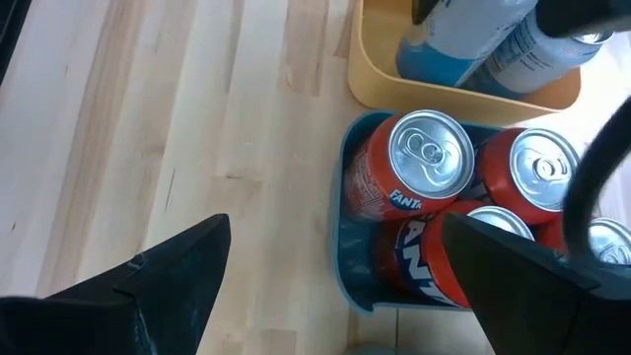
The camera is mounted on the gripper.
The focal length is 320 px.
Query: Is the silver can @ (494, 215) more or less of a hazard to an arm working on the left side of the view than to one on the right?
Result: less
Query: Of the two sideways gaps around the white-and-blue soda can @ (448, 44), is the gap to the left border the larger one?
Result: yes
